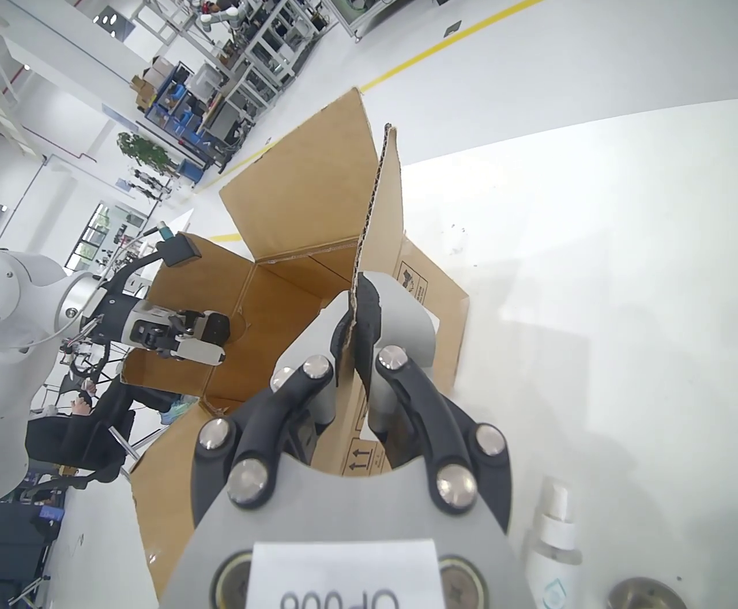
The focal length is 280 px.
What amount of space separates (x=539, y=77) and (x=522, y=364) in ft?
5.077

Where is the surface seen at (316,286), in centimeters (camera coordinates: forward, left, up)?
(42.5, 6.6, 1.1)

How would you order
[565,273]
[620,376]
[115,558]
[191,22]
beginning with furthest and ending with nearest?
[191,22] > [115,558] > [565,273] > [620,376]

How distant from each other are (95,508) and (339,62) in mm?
5589

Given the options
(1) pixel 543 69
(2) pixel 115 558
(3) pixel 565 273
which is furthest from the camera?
(2) pixel 115 558

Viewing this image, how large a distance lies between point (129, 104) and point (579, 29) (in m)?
6.408

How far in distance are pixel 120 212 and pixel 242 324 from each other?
7130mm

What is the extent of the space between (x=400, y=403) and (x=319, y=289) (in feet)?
1.185

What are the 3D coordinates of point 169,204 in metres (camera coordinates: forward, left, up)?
(5.733, 3.976, 1.897)

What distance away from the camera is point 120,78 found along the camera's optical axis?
4.334m

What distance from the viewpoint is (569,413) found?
0.243 meters

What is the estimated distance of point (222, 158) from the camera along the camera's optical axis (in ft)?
16.106

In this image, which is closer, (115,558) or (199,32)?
(115,558)

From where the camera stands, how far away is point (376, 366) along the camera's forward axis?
8.6 cm

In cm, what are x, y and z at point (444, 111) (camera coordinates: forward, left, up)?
(154.3, -49.2, 105.0)

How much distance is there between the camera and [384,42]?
2469 millimetres

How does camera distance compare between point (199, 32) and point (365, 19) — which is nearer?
point (365, 19)

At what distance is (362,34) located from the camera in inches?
116.13

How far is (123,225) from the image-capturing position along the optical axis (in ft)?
18.134

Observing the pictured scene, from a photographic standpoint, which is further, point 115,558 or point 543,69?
point 115,558

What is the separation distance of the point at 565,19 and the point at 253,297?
1960mm

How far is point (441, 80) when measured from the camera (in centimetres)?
166.9

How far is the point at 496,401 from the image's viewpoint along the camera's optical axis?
11.38 inches
